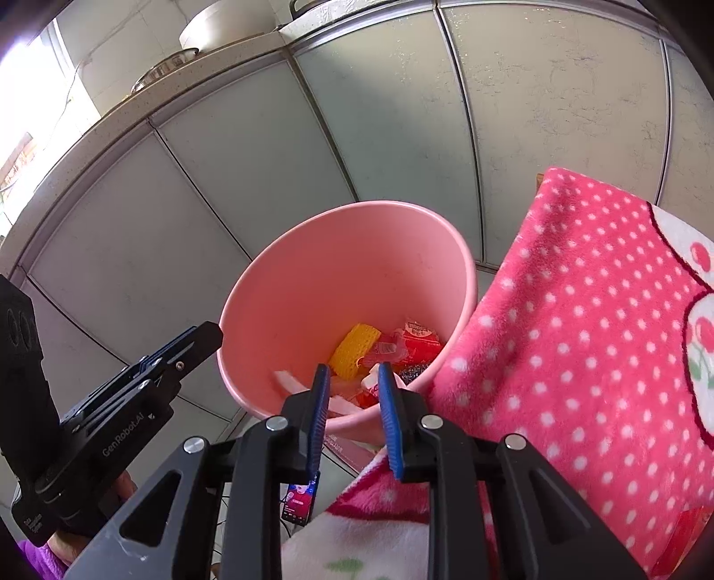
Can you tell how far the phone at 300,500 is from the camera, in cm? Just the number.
51.4
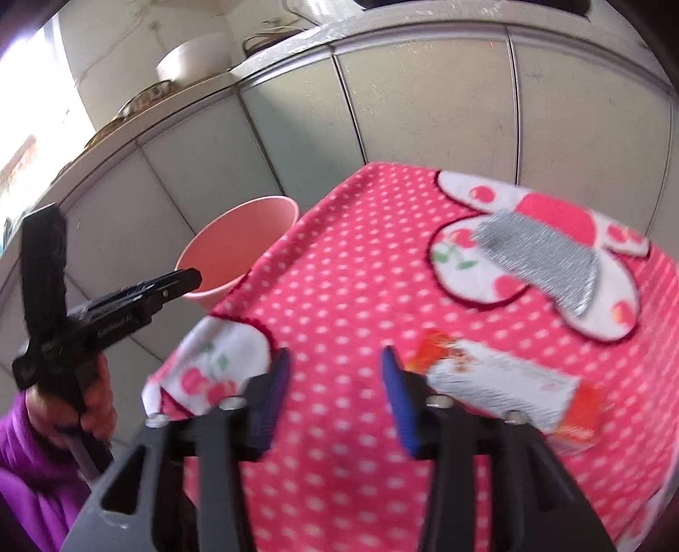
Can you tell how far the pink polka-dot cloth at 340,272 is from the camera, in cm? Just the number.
25.1
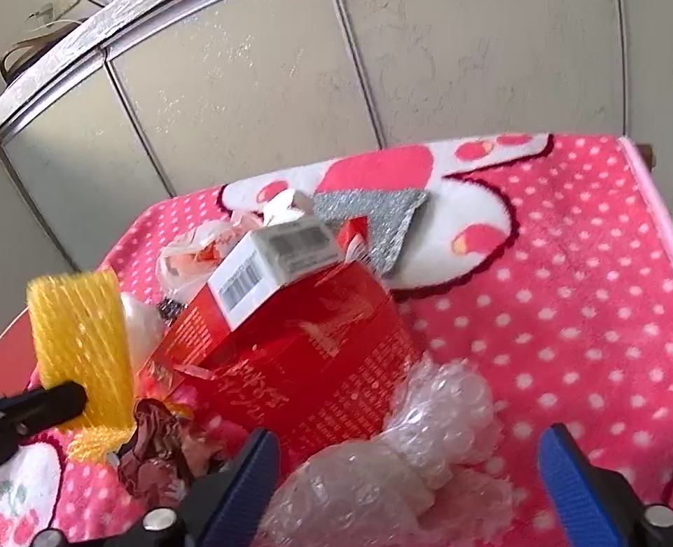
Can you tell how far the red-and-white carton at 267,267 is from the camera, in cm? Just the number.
14.1
